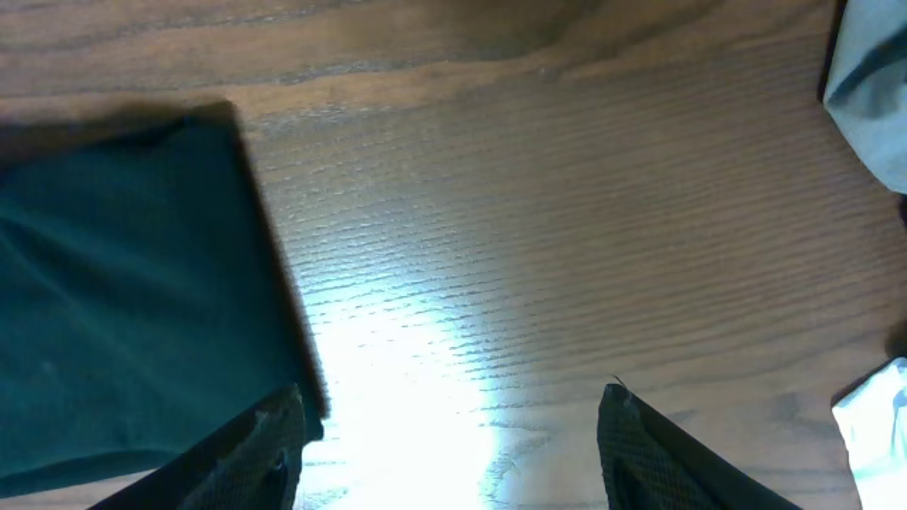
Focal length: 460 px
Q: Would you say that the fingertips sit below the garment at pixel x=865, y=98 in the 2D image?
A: yes
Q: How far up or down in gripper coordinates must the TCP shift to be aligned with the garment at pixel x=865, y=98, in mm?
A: 50 millimetres up
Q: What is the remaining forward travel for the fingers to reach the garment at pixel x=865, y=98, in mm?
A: about 135 millimetres
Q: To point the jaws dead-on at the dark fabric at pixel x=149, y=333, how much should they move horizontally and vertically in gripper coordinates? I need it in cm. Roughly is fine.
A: 15 centimetres to the left, then 6 centimetres down
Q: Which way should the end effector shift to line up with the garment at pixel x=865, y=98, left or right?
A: right
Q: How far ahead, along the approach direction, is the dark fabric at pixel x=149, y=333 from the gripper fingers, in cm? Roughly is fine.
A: about 12 centimetres
